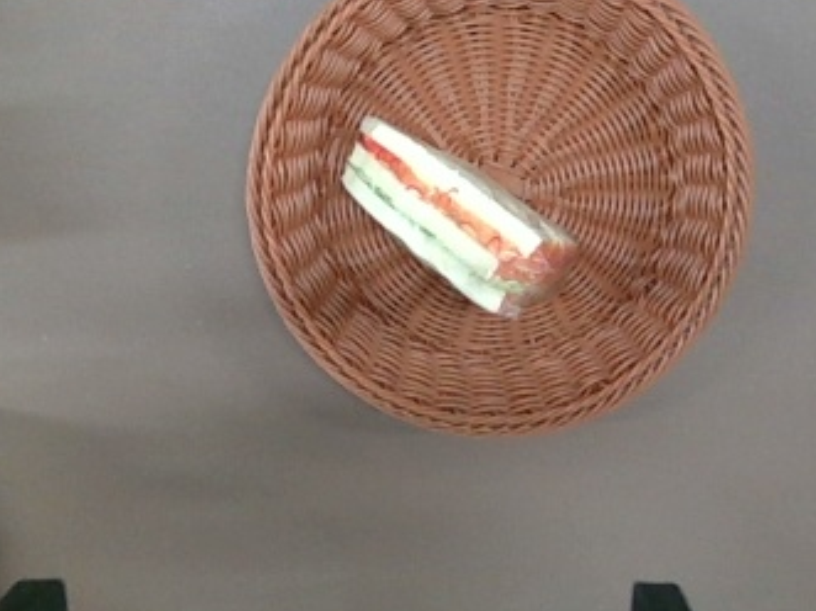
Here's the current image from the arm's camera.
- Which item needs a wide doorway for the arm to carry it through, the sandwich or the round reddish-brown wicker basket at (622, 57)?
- the round reddish-brown wicker basket
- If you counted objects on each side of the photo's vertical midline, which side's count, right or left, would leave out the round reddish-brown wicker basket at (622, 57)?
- left
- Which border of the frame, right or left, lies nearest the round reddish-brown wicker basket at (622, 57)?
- right
